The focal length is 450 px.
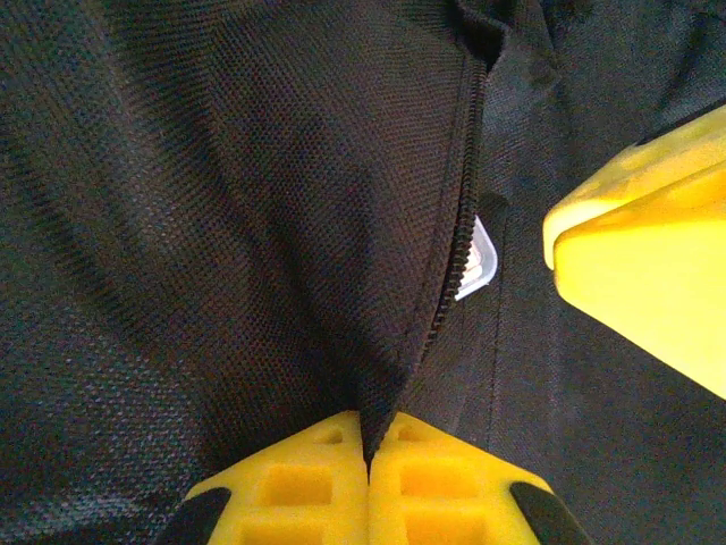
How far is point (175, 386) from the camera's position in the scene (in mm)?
79

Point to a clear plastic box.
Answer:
[479, 259]

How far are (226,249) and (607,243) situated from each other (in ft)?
0.23

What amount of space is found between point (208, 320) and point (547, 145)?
0.435ft

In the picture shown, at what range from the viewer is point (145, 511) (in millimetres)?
75

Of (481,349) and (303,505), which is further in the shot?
(481,349)

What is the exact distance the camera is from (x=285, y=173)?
8.9 centimetres

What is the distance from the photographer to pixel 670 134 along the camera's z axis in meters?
0.10

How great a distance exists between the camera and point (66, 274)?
0.07 metres

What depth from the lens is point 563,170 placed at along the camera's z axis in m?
0.16

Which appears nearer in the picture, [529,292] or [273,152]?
[273,152]

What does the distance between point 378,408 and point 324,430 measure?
11mm

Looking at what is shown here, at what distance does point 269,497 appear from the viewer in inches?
2.54

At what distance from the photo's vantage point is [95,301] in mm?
74

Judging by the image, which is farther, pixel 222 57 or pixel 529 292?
pixel 529 292

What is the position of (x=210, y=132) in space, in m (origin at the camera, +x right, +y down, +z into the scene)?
(-0.029, -0.026, 0.084)

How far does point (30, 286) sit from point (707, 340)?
10.8cm

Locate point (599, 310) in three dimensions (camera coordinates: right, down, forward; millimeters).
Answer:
(46, 8, 87)
